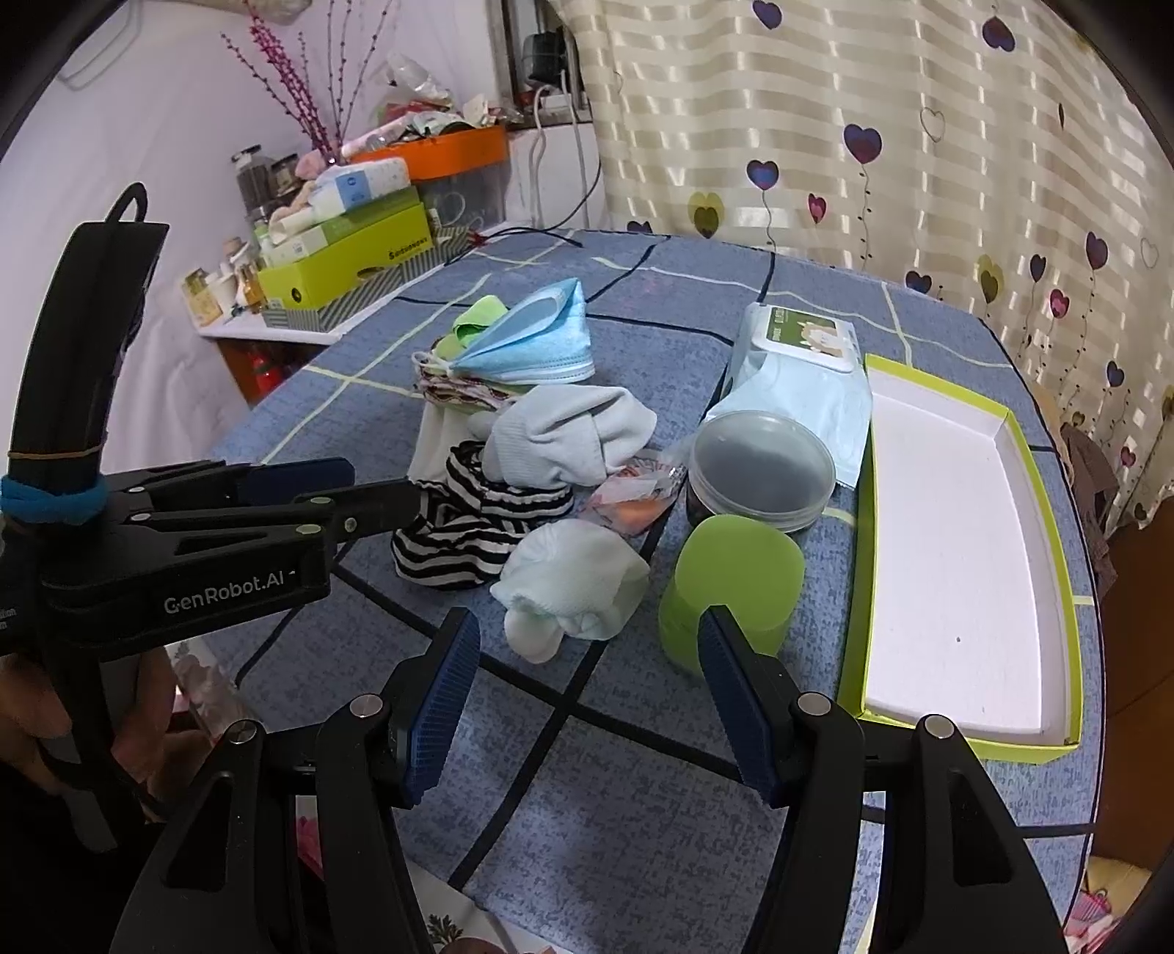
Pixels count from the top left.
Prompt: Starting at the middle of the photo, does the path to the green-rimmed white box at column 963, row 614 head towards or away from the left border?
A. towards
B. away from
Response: B

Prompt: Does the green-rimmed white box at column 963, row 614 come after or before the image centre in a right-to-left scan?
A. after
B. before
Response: B

